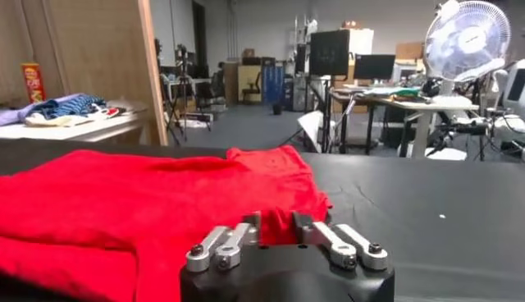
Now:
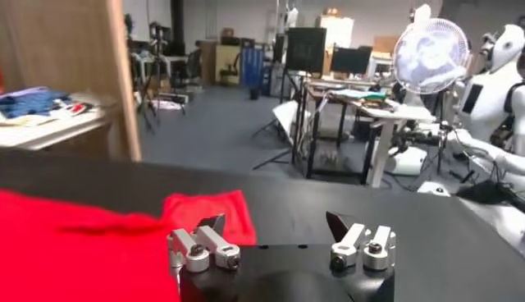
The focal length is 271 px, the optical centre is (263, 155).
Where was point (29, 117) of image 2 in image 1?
[69, 117]
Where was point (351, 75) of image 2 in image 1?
[376, 81]
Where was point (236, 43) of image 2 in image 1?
[257, 63]
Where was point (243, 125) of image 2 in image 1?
[268, 139]
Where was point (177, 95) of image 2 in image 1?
[203, 114]
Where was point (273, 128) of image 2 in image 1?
[298, 139]
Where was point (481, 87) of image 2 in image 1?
out of view
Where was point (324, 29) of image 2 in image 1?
[347, 31]
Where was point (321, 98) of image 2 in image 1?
[347, 100]
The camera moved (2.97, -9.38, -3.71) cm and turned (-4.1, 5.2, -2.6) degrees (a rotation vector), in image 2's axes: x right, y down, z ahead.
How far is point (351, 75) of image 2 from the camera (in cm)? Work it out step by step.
In image 1: (376, 81)
Lens distortion: small
With the camera's turn undone = (376, 81) rotated by (4.1, -5.2, 2.6) degrees = (354, 67)
Shift in y = 67 − 75 = -8 px, too small to triangulate
Depth ≈ 380.4 cm
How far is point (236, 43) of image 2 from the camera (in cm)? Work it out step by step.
In image 1: (257, 63)
Lens distortion: small
With the camera's turn undone = (257, 63) rotated by (4.1, -5.2, 2.6) degrees = (237, 39)
Shift in y = 39 − 43 = -4 px, too small to triangulate
Depth ≈ 744.6 cm
